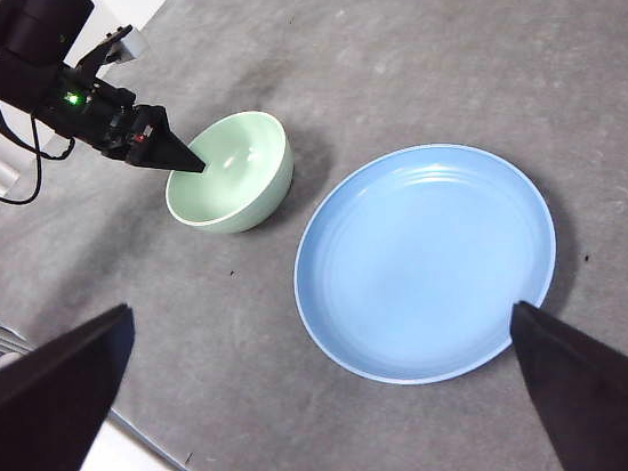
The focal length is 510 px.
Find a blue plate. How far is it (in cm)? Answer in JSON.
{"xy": [423, 248], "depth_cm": 40.4}
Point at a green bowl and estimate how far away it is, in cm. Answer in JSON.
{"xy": [242, 185], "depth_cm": 54.1}
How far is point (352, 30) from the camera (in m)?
0.613
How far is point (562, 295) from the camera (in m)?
0.347
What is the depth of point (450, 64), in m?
0.510
